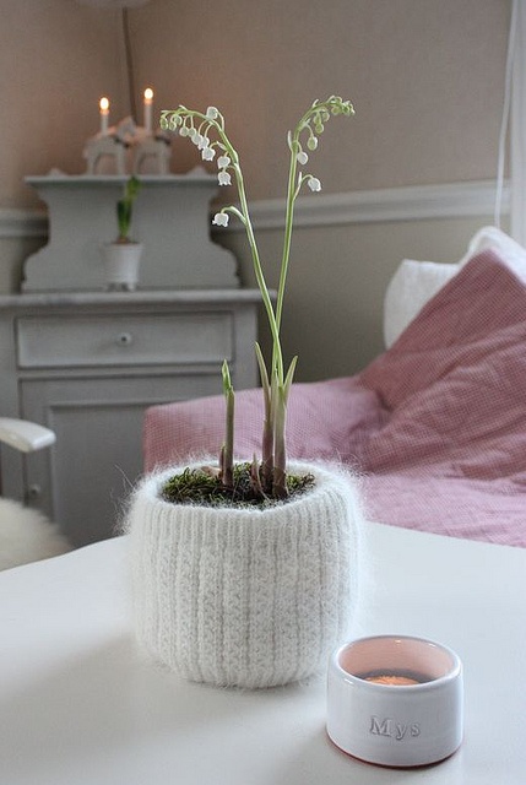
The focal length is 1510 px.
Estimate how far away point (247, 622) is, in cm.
85.1
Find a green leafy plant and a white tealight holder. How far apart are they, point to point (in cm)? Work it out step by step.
Green leafy plant: pixel (275, 368), depth ≈ 86.8 cm
White tealight holder: pixel (395, 700), depth ≈ 78.2 cm
Difference across the image ≈ 18.4 cm
Depth difference = 86.8 - 78.2 = 8.6 cm
Straight-line distance = √(difference across the image² + depth difference²) = √(18.4² + 8.6²) = 20.3 cm
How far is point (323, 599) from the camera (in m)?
0.869
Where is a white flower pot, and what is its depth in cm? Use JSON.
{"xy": [245, 582], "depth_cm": 84.8}
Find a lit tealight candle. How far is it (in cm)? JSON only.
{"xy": [395, 678], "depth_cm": 82.7}
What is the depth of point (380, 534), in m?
1.167
